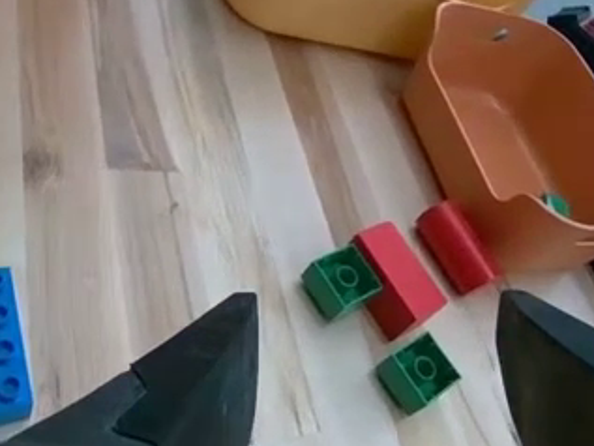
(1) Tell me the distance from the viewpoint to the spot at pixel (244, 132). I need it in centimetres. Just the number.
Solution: 40.5
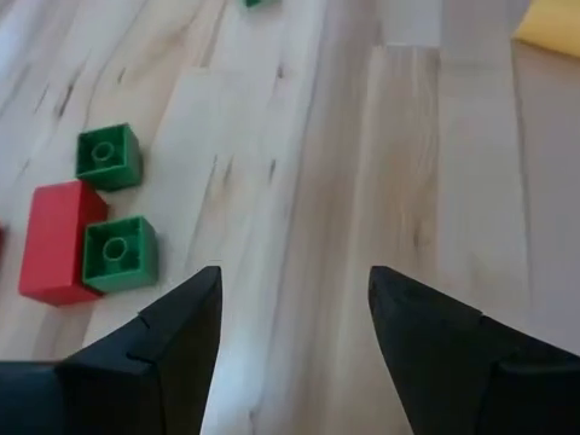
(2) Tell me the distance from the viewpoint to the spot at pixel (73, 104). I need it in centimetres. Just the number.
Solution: 27.0
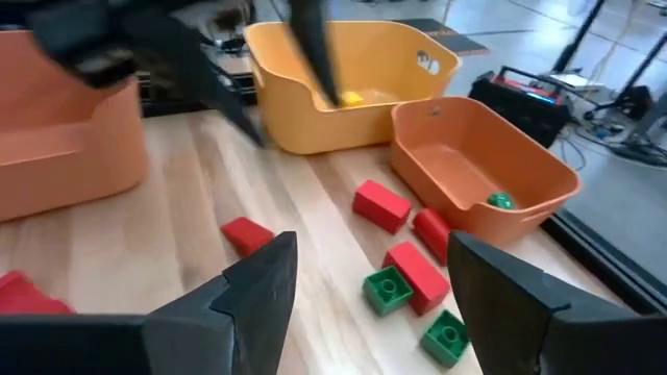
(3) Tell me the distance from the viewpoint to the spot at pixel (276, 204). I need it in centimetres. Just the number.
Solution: 39.2
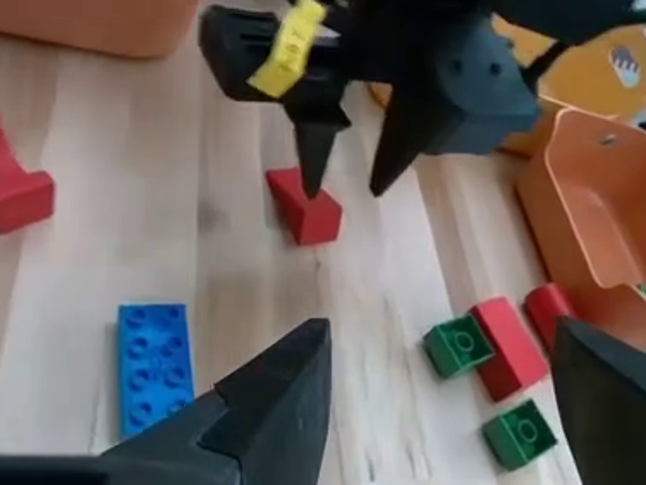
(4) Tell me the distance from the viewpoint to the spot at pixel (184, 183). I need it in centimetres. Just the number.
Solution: 36.9
